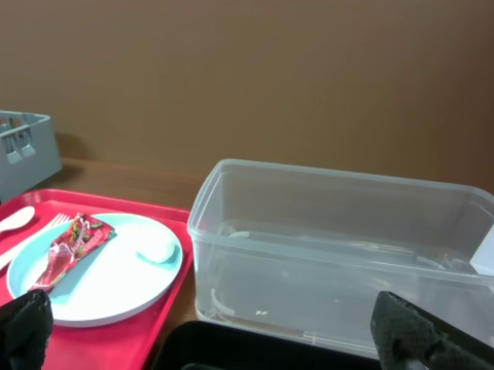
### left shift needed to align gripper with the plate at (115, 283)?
Yes.

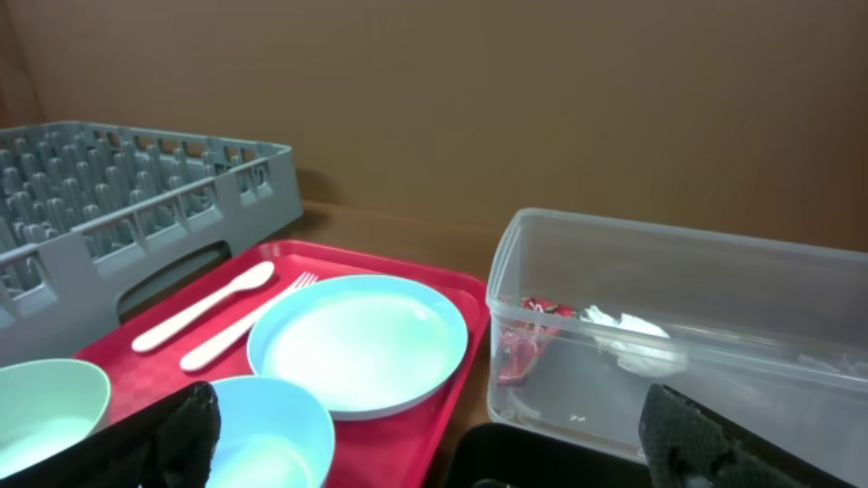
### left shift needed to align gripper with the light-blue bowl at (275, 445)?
Yes.

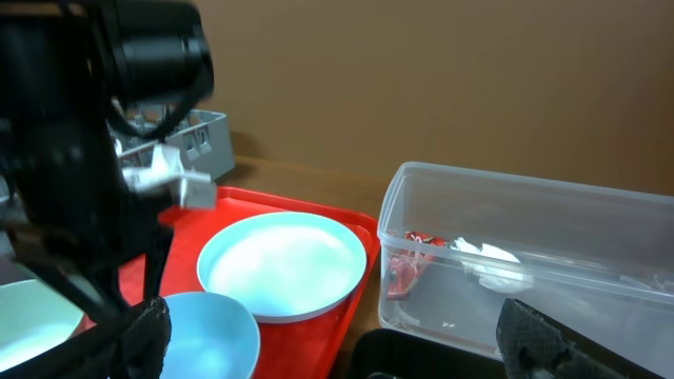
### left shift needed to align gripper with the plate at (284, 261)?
Yes.

